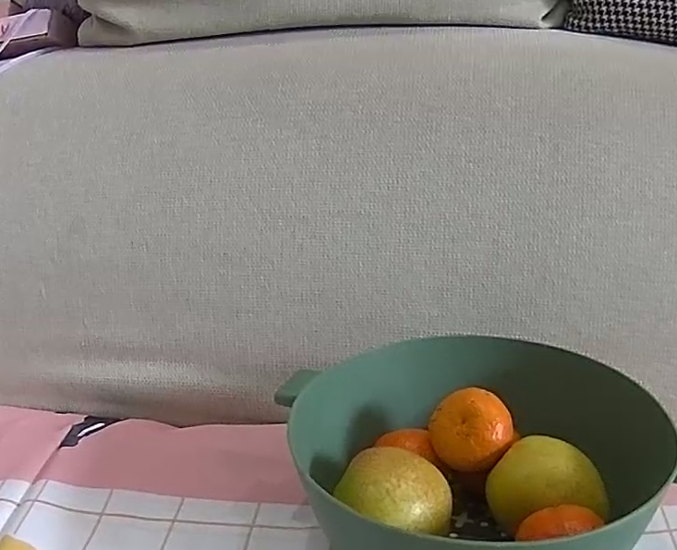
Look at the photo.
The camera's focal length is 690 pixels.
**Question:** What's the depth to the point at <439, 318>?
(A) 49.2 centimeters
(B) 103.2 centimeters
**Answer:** (A)

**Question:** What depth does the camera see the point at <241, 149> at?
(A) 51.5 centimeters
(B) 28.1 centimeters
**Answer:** (A)

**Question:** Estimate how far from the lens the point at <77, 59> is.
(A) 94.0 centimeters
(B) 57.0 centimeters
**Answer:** (B)

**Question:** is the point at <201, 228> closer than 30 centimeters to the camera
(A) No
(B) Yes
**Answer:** (A)

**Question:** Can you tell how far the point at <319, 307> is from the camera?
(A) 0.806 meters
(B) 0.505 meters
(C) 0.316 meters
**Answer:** (B)

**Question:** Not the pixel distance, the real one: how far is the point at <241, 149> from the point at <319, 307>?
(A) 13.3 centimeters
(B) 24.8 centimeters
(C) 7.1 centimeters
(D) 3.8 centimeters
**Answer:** (A)

